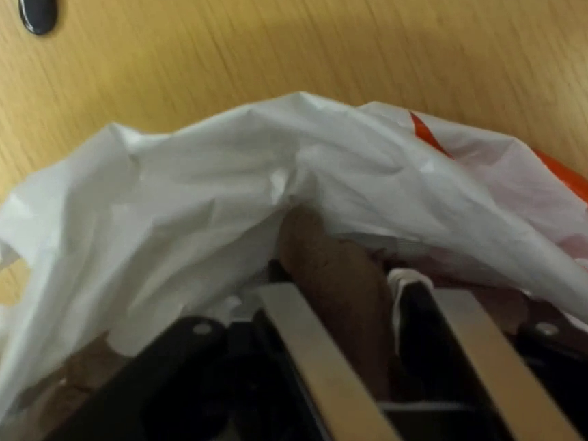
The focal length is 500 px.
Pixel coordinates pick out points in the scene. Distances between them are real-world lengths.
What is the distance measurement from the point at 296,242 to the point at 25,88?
15.3 centimetres

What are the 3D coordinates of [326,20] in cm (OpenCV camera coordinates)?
(1.2, -7.8, 19.8)

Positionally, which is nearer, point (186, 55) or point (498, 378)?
point (498, 378)

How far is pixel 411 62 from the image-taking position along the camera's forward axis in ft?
0.64

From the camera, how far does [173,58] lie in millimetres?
207

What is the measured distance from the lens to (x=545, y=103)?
0.19 m

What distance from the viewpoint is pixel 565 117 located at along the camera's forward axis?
0.19m

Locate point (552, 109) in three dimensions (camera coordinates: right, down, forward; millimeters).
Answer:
(93, -41, 193)

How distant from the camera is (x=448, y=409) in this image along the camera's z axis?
0.10 m

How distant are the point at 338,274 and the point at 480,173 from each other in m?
0.07

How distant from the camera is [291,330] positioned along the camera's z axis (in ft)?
0.36

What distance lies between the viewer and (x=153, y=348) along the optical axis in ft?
0.35

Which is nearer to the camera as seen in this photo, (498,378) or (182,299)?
(498,378)

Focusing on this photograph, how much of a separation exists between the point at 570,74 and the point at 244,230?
0.428 feet

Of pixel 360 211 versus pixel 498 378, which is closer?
pixel 498 378

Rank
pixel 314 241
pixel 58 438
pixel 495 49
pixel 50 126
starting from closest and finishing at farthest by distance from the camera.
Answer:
pixel 58 438
pixel 314 241
pixel 495 49
pixel 50 126

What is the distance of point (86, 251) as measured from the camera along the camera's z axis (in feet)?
0.48

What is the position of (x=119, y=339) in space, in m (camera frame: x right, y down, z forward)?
(-0.055, 0.038, 0.154)

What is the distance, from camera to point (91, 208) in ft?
0.48

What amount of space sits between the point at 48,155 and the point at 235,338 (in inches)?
5.95

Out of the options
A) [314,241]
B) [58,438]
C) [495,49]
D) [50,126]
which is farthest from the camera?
[50,126]

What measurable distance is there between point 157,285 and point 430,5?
14.3 cm

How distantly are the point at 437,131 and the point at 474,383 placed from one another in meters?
0.10
